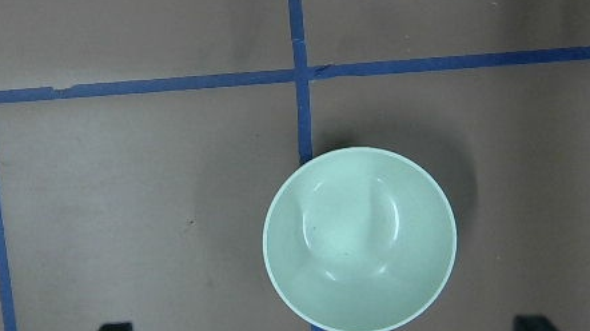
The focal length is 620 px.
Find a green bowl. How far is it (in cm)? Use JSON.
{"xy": [358, 236], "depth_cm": 48.0}
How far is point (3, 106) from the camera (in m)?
0.473
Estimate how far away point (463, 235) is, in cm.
48.5
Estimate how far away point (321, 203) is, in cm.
47.7
